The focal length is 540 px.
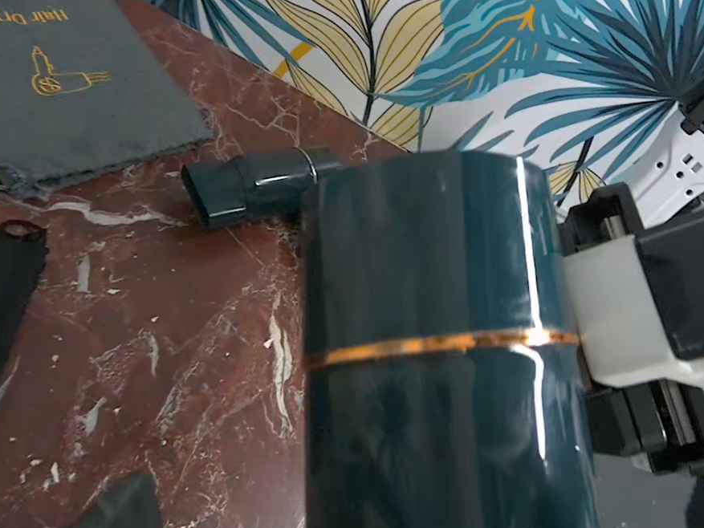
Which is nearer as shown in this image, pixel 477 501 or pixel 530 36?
pixel 477 501

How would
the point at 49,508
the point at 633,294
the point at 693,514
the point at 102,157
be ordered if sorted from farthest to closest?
the point at 102,157, the point at 49,508, the point at 633,294, the point at 693,514

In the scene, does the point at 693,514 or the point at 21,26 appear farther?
the point at 21,26

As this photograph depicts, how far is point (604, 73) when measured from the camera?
2.295 feet

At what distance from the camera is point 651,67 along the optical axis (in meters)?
0.679

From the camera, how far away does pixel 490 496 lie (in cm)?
10.0

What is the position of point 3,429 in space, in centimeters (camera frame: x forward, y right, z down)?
(42.4, -23.3, 10.1)

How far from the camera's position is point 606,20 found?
0.643 metres

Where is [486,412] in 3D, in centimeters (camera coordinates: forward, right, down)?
(10.2, 2.6, 2.5)

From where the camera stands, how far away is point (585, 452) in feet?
0.362

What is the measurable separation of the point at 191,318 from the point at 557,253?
1.463 feet

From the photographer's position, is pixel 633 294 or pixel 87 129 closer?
pixel 633 294

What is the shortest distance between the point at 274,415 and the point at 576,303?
0.411 metres

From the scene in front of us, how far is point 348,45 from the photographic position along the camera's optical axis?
2.444 feet

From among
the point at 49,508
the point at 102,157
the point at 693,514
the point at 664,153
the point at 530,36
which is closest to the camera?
the point at 693,514

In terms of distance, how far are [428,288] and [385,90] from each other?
73.0 centimetres

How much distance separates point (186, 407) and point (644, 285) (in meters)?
0.422

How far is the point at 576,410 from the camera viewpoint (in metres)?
0.110

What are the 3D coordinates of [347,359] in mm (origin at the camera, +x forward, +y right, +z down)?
(111, 0, 17)

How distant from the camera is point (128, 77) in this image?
609 millimetres

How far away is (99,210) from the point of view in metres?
0.529

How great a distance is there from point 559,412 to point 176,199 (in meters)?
0.522

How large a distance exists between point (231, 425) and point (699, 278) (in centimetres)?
43.0
